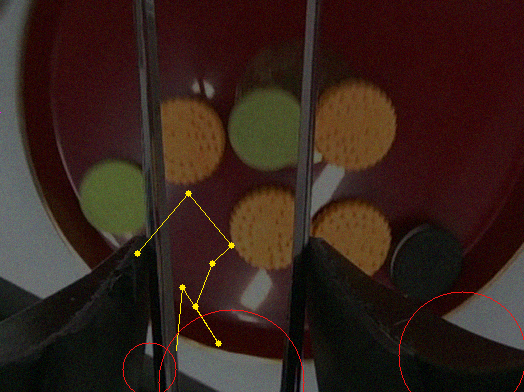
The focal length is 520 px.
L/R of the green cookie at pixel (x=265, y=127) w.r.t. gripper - Right.
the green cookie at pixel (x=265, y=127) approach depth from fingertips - 0.13 metres.
